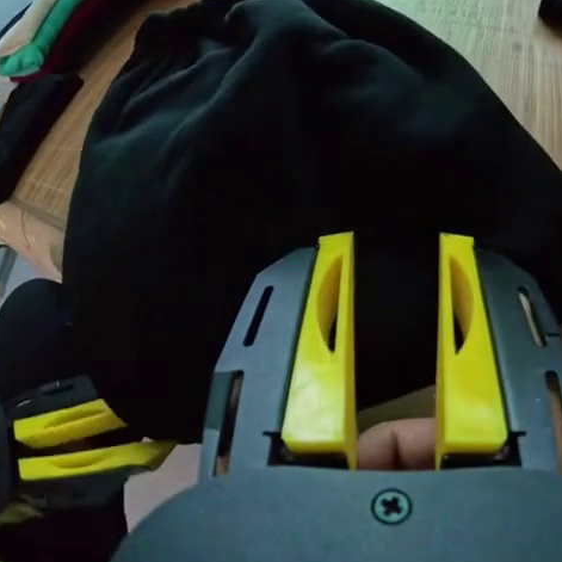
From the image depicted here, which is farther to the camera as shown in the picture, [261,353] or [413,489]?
[261,353]

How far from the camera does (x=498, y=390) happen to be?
5.9 centimetres

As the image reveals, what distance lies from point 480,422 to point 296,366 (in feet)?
0.141

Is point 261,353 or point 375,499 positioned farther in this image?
point 261,353

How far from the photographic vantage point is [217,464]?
0.067 meters

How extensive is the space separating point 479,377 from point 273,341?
1.97 inches

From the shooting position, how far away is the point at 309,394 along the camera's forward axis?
72mm

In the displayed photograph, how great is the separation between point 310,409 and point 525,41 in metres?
0.463

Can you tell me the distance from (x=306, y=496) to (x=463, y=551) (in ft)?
0.087

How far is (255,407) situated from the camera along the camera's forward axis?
73 mm

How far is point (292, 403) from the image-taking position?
72 millimetres

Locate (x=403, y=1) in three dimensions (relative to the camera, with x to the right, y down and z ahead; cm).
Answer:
(14.5, -41.2, 36.5)

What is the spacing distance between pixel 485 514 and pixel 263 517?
0.036m

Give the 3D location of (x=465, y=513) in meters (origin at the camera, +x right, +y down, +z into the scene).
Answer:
(0.025, 0.037, 0.040)

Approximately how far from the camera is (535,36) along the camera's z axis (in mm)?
260

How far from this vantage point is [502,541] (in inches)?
1.34

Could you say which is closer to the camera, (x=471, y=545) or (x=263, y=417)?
(x=471, y=545)

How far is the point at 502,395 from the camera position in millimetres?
58

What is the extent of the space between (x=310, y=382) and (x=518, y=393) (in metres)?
0.046

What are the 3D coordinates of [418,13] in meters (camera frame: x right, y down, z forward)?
(0.157, -0.369, 0.343)

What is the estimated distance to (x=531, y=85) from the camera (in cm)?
23.9
